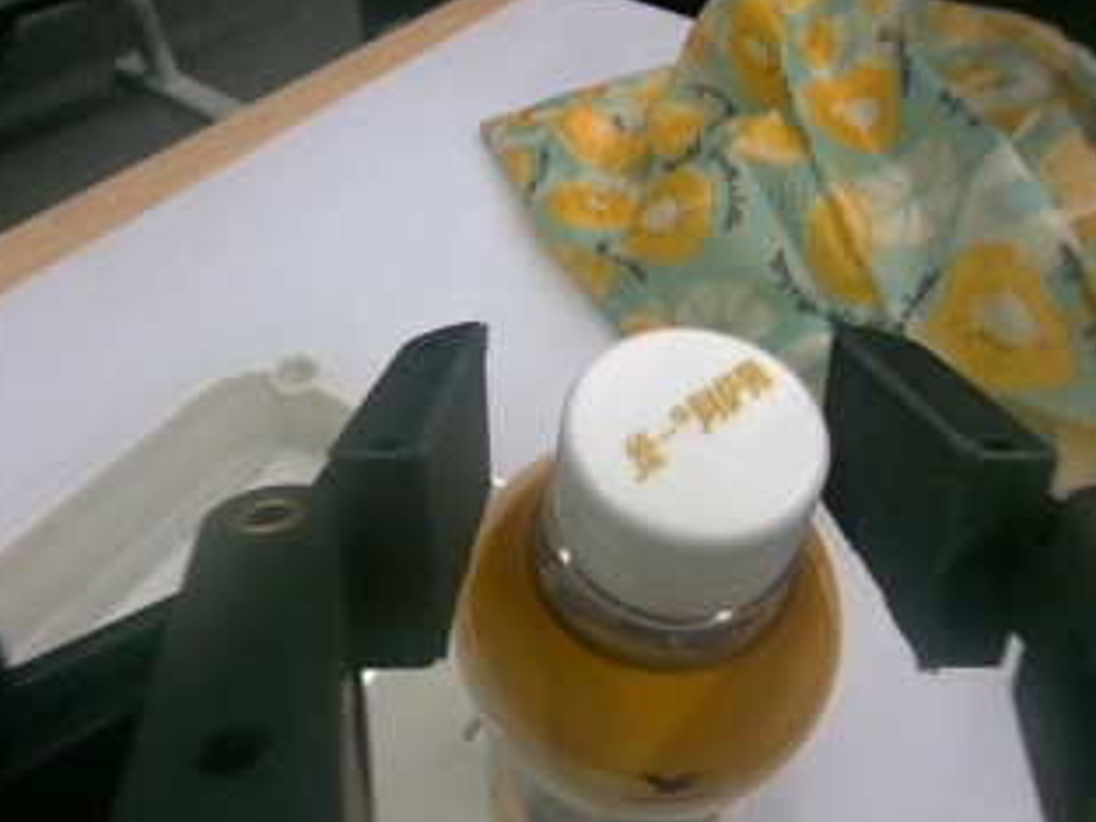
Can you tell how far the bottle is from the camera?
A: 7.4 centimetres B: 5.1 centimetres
A

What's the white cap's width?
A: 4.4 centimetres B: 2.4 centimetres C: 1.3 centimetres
B

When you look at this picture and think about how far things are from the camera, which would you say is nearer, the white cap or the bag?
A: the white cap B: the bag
A

